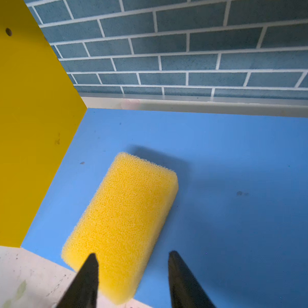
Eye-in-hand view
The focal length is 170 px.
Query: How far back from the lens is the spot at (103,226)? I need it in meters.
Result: 0.15 metres
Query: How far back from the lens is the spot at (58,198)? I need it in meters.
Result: 0.20 metres
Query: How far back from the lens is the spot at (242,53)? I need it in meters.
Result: 0.37 metres
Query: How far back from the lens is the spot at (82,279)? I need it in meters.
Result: 0.07 metres
